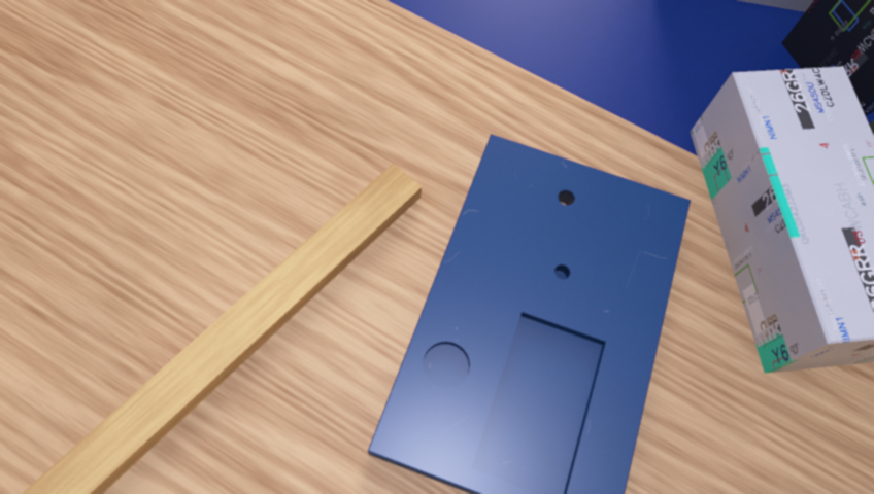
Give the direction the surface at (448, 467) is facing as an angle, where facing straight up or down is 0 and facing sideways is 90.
0°
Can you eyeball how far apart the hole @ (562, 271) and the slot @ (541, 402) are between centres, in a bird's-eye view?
6 cm
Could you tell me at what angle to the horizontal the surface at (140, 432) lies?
0°
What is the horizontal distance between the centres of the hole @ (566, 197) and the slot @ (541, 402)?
9 cm
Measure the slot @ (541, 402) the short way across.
4 cm
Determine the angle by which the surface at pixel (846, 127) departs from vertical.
90°
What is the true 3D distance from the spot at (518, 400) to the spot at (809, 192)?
14 cm
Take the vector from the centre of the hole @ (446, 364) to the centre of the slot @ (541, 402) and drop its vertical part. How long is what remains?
4 cm
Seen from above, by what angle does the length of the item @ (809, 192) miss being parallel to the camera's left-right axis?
84°
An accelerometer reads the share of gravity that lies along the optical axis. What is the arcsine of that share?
66°
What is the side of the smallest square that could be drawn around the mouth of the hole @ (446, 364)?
2 cm
